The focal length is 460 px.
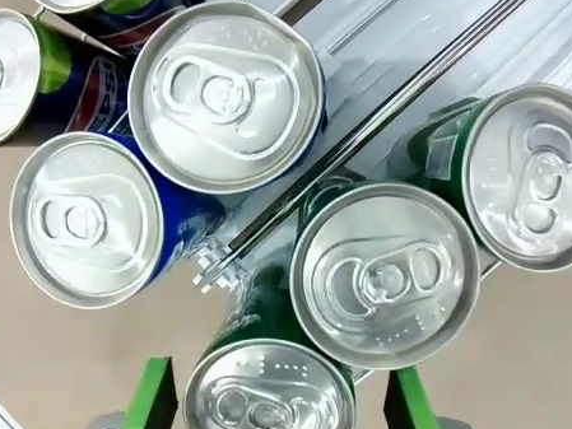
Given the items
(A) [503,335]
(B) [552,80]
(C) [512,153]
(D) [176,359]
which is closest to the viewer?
(C) [512,153]

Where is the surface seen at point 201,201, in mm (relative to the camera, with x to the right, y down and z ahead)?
(-28, -4, 152)

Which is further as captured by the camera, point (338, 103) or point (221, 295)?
point (221, 295)

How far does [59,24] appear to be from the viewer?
0.831 feet

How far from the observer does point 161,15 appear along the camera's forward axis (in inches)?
6.35

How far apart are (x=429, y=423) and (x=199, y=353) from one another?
197 mm

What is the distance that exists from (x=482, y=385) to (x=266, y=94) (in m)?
0.241

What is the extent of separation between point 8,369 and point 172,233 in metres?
0.268

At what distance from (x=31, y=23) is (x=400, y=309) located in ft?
0.495

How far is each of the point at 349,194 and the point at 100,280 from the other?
0.075 m

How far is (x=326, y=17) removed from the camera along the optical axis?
0.794ft

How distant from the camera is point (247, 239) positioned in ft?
0.843

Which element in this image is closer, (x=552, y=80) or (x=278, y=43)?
(x=278, y=43)

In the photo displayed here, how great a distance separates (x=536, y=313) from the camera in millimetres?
254

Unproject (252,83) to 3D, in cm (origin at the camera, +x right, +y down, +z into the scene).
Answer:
(-0.8, -3.4, 11.5)

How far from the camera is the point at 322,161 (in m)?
0.251

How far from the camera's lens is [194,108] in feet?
0.380

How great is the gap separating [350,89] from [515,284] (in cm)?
15.1

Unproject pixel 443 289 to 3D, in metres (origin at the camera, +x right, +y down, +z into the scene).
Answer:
(0.043, 0.020, 0.120)

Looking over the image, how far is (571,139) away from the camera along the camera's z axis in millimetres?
112

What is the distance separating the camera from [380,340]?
0.401ft

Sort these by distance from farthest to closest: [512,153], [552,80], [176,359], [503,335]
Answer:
[176,359], [503,335], [552,80], [512,153]

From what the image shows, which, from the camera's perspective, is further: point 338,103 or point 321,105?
point 338,103
